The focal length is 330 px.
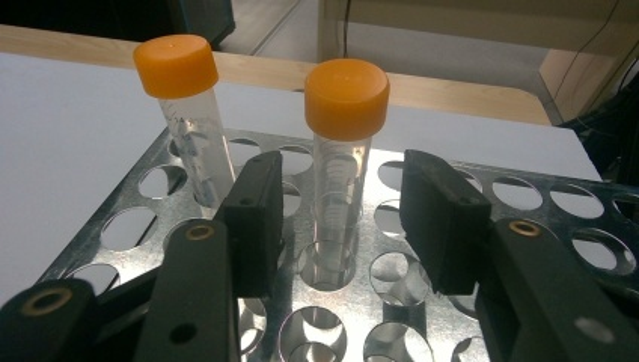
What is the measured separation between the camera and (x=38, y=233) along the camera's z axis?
0.20 metres

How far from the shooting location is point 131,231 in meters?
0.20

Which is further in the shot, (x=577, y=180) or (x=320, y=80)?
(x=577, y=180)

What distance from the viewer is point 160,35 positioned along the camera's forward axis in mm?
1330

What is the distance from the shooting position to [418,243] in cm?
9.2

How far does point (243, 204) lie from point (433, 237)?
0.157ft

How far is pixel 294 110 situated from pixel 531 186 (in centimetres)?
20.2

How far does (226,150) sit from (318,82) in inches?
2.01

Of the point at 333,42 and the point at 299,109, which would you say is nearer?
the point at 299,109

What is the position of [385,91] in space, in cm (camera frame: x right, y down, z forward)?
(1.6, -2.2, 7.8)

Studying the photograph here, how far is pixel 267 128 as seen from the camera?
0.27m

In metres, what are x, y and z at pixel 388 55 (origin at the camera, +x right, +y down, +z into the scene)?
(0.396, -0.722, 1.855)

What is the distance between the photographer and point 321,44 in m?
1.49

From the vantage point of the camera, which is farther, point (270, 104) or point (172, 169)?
point (270, 104)

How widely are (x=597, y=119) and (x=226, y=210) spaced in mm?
1386

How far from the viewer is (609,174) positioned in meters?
1.11

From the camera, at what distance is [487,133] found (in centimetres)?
28.0
